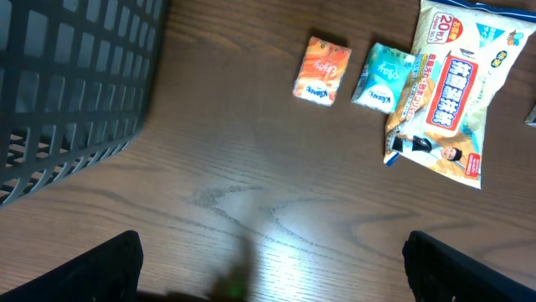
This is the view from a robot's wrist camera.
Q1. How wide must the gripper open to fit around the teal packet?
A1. That'd be about 5.1cm.

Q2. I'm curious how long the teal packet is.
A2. Looks like 7.4cm.

